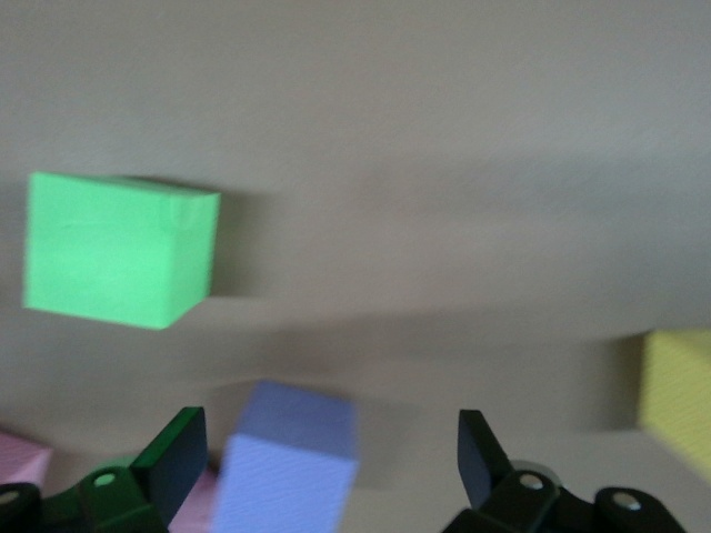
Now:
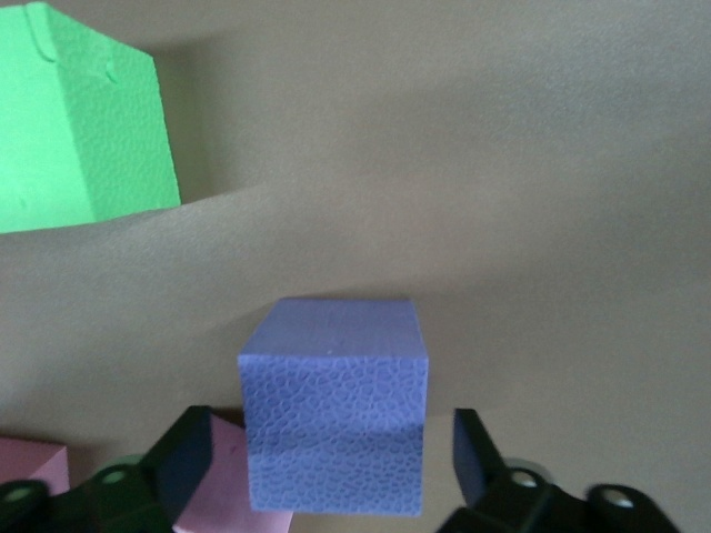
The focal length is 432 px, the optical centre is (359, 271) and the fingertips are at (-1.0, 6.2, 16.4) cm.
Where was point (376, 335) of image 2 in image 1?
[324, 436]
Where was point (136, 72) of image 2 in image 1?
[207, 212]
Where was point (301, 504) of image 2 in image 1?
out of view
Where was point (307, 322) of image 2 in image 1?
[279, 410]
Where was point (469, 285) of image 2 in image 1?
[392, 400]
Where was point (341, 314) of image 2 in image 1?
[303, 408]
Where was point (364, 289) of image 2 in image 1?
[320, 384]
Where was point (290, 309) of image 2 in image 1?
[268, 393]
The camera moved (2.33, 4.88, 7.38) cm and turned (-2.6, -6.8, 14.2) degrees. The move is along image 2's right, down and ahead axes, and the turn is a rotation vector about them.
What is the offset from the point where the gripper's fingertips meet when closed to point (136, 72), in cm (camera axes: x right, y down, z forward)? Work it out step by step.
Same point in image 1: (207, 212)
Lens distortion: small
Without the rotation = (207, 212) rotated by (2.6, 6.8, -14.2) degrees = (250, 226)
Parallax in y = 226 - 72 = 154 px
Pixels from centre = 226 - 271 = -45 px
Depth = (focal length * move down - pixels from centre * move ahead) / parallax = (432 * 4.88 - (-45) * 7.38) / 154 = (2108.16 - (-332.1)) / 154 = 2440.26 / 154 = 15.8 cm
Right of the camera ≈ -8.3 cm
Down from the camera ≈ -7.4 cm
From the fingertips = (right, down, depth) - fingertips = (-8.3, -7.4, 15.8) - (-1.0, 6.2, 16.4) = (-7.3, -13.6, -0.6) cm
Between the fingers? no
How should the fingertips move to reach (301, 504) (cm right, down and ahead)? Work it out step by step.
Same point in image 1: out of view, so can't triangulate
Estimated depth ≈ 14.6 cm
Right of the camera = (x - centre x) * depth / focal length = (301 - 359) * 14.6 / 432 = -2.0 cm
Down from the camera = (y - centre y) * depth / focal length = (504 - 271) * 14.6 / 432 = 7.9 cm
From the fingertips = (right, down, depth) - fingertips = (-2.0, 7.9, 14.6) - (-1.0, 6.2, 16.4) = (-1.0, 1.7, -1.8) cm
Between the fingers? maybe
